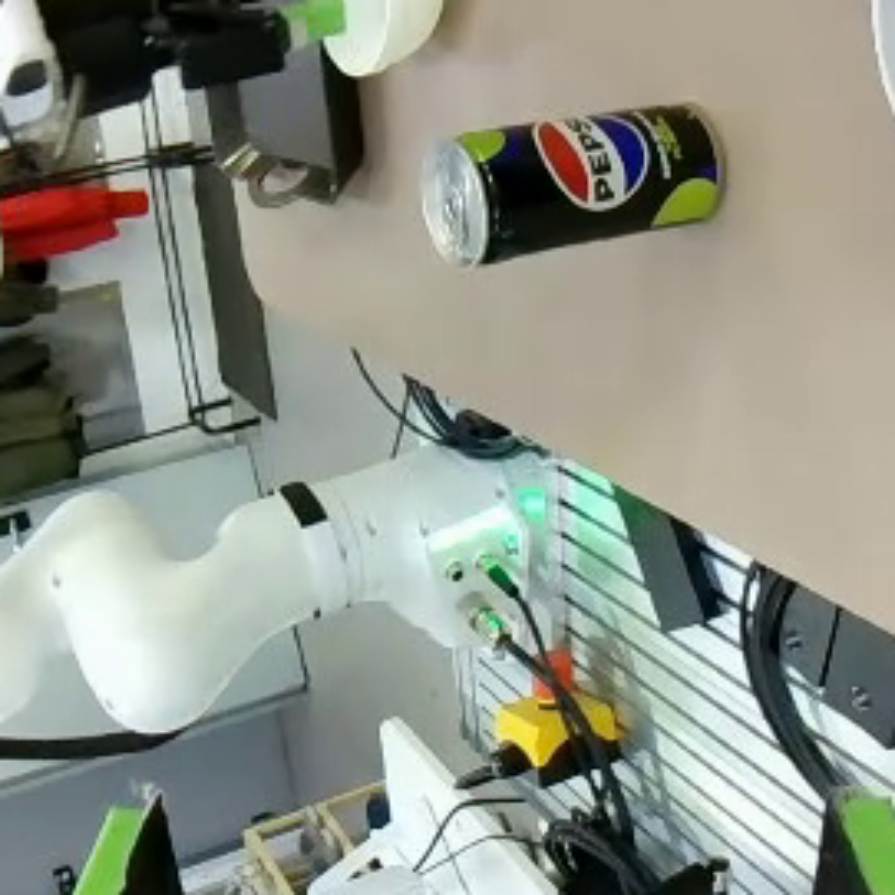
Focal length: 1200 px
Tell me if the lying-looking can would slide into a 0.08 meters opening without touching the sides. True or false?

true

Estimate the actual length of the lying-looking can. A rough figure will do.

0.12 meters

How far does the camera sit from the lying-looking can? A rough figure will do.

0.44 meters

